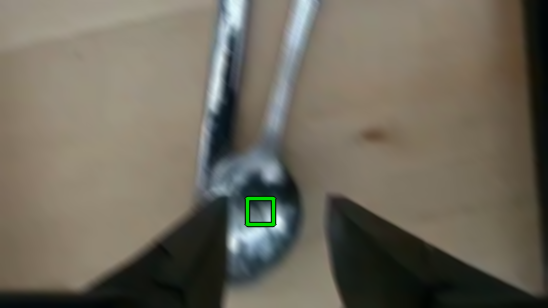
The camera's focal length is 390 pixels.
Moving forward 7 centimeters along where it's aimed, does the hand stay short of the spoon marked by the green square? No
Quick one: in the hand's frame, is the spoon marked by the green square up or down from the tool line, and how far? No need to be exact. Nudge it 2 centimeters down.
